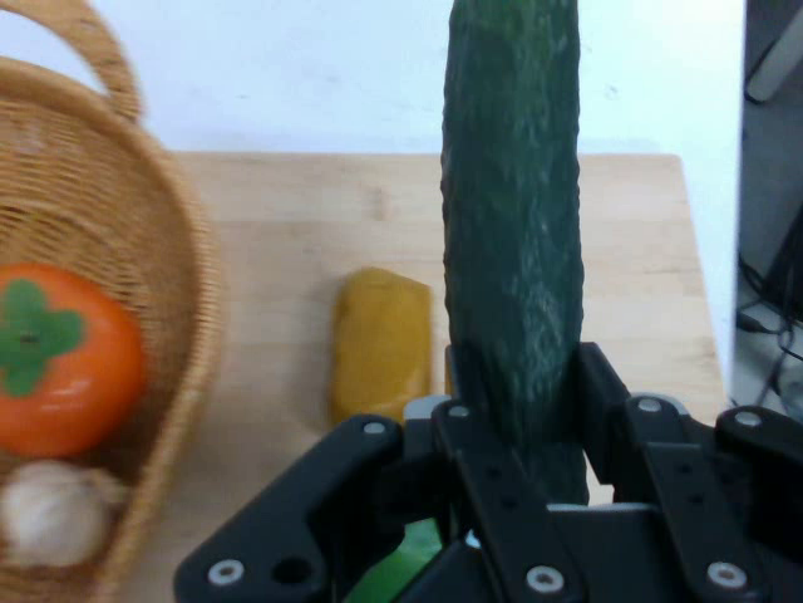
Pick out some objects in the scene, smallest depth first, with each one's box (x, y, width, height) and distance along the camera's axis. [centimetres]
- green vegetable: [442, 0, 145, 503], 17.8 cm
- garlic bulb: [0, 461, 125, 106], 32.7 cm
- orange persimmon: [0, 264, 146, 193], 33.0 cm
- green vegetable: [0, 279, 84, 118], 33.1 cm
- yellow potato: [330, 268, 102, 155], 37.1 cm
- wicker basket: [0, 0, 221, 603], 42.2 cm
- wooden cutting board: [123, 153, 602, 450], 43.8 cm

